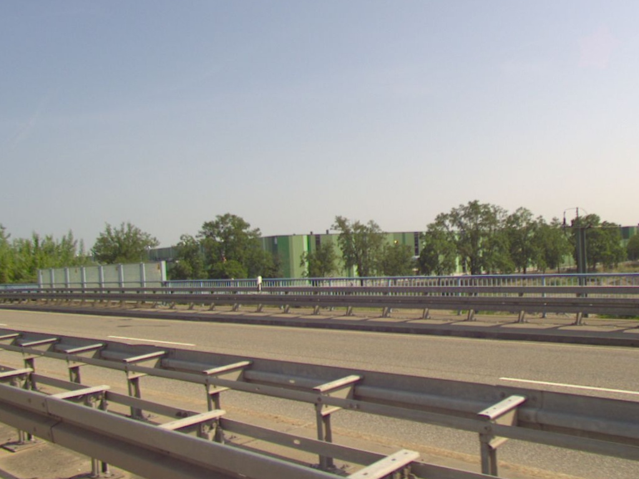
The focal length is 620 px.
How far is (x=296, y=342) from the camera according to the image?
14178 millimetres

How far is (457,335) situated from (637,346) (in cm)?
391

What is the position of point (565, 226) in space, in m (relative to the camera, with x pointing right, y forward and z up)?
(12.42, 30.97, 0.62)

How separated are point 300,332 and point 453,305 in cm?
417

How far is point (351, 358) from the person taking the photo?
11269mm

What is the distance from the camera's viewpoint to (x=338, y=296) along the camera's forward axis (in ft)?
57.4

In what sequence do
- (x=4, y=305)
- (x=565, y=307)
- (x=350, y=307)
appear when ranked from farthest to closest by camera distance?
(x=4, y=305) → (x=350, y=307) → (x=565, y=307)

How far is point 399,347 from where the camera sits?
12.6m

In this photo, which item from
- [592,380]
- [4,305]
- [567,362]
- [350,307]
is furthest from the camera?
[4,305]

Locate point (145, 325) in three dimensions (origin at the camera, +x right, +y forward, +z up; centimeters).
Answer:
(-587, 2122, -282)

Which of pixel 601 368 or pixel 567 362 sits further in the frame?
pixel 567 362

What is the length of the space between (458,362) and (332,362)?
2.21 m

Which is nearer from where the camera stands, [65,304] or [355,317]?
[355,317]

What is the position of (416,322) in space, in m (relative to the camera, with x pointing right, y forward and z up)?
(2.45, 15.51, -2.05)

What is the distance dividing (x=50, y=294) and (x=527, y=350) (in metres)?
29.4

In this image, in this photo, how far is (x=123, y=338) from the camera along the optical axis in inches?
655

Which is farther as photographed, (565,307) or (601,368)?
(565,307)

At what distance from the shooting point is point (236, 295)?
2271 centimetres

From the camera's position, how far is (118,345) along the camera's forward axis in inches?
594

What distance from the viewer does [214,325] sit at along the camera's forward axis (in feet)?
63.8

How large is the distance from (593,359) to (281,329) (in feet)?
30.5

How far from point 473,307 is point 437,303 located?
1052 millimetres

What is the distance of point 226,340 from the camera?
15.2 meters
